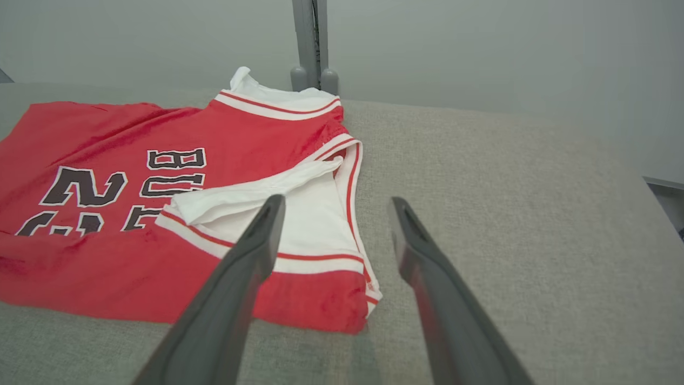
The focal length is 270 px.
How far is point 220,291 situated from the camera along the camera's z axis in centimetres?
6.7

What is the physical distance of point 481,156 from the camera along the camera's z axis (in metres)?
0.268

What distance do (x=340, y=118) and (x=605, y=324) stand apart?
27.4cm

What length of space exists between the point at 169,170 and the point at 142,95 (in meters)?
0.184

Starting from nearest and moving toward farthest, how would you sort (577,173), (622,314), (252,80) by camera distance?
(622,314), (577,173), (252,80)

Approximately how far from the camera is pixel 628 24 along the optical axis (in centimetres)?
40.5

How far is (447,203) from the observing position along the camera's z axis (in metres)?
0.232

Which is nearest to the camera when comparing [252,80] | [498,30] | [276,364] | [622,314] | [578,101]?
[276,364]

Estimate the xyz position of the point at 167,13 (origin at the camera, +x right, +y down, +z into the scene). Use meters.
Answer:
(-0.359, -0.368, 0.518)

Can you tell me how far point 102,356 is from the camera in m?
0.161

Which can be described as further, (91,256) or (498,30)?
(498,30)

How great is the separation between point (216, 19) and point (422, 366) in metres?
0.653

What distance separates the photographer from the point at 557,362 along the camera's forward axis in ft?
0.545

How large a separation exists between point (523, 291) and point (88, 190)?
0.374m

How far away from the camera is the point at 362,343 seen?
0.169 metres

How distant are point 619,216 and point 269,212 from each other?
31.2cm

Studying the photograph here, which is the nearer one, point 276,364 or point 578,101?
point 276,364

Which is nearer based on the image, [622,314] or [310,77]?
[622,314]

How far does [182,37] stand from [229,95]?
40.7 cm

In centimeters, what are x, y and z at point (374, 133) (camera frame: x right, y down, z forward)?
(3.5, -6.4, 28.8)

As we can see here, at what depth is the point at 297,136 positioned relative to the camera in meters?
0.270

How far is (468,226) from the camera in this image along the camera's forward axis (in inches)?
8.61

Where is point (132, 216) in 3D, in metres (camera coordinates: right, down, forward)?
(-0.175, 0.020, 0.215)
